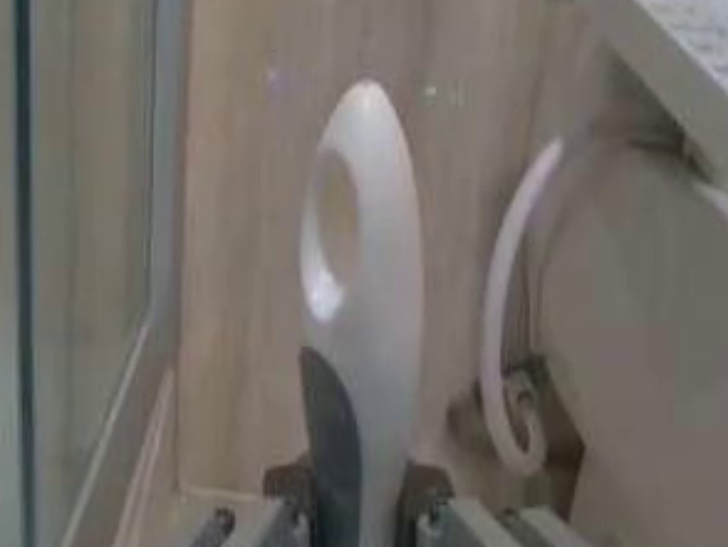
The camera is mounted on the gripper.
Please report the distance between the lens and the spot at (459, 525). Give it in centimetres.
approximately 15.8 cm
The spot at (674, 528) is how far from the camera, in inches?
approximately 22.6 in
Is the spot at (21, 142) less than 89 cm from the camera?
yes
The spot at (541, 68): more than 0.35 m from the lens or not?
yes
